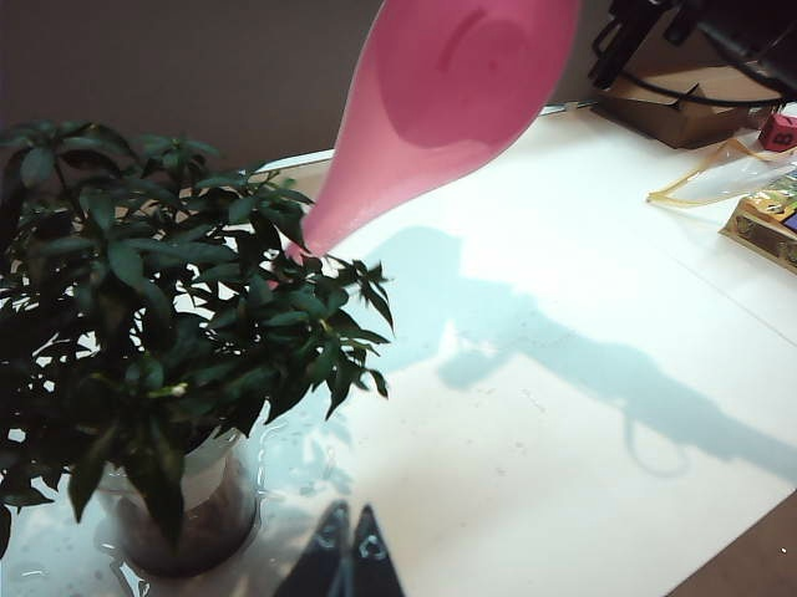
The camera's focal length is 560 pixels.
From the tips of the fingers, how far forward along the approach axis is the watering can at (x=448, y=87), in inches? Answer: Something like 12.8 inches.
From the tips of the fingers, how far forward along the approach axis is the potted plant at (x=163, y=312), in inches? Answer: Something like 4.4 inches.
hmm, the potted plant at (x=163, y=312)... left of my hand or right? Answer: It's left for the potted plant at (x=163, y=312).
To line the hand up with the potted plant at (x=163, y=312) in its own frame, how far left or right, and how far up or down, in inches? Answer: Go 3.2 inches left and 1.0 inches down.
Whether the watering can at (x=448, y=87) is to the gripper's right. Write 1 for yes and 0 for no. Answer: 1
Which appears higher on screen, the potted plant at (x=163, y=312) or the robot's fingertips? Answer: In the image, the potted plant at (x=163, y=312) appears higher than the robot's fingertips.
